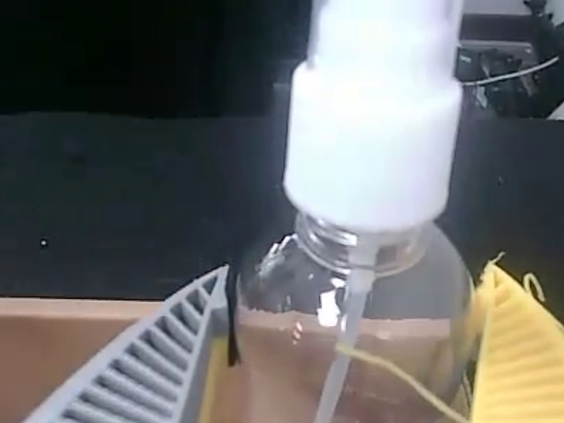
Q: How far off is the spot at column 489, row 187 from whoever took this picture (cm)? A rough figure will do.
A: 28 cm
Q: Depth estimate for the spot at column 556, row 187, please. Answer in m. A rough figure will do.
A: 0.28 m
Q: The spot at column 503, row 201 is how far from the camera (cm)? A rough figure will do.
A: 28 cm
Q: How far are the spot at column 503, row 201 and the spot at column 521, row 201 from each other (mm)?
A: 8 mm
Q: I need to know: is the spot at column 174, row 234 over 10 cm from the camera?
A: yes
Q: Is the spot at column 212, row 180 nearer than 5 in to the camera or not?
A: no
